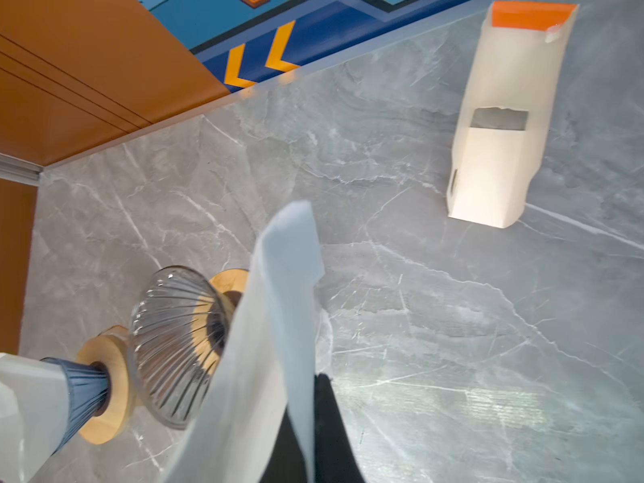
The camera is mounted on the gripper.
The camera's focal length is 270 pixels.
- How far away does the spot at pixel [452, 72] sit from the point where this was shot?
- 33.2 centimeters.
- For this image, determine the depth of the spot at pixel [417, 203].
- 32.9 centimeters.
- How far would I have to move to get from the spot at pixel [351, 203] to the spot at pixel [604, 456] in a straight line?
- 32.6 centimeters.
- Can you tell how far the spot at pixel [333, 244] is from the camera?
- 36.1 centimeters.
